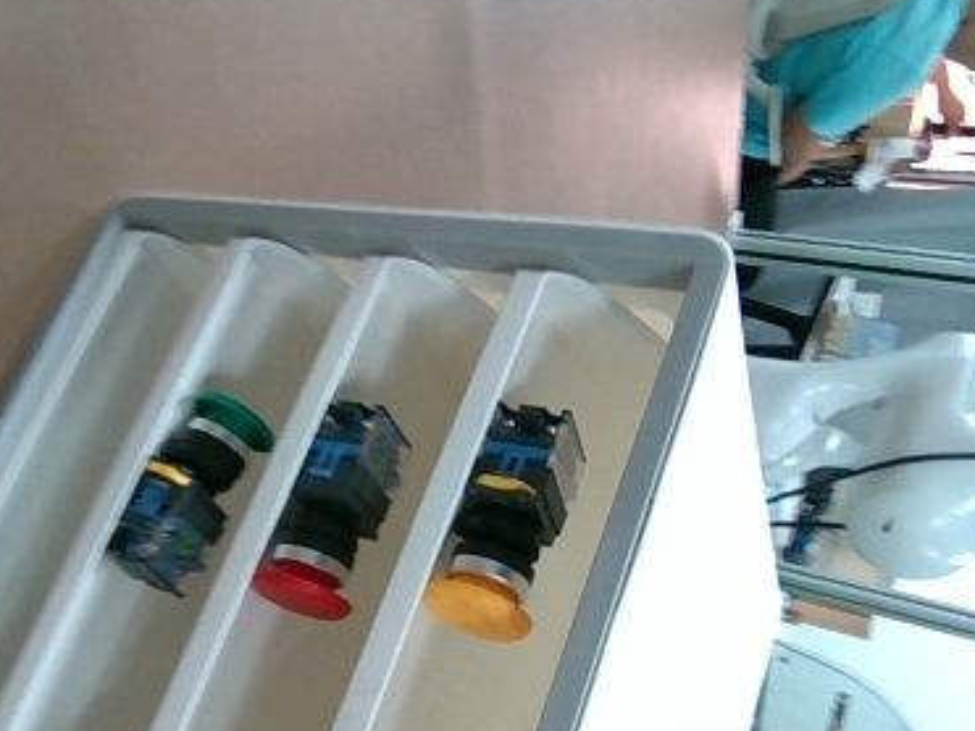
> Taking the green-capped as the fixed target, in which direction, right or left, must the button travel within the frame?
left
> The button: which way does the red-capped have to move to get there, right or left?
right
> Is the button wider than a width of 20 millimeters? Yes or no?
yes
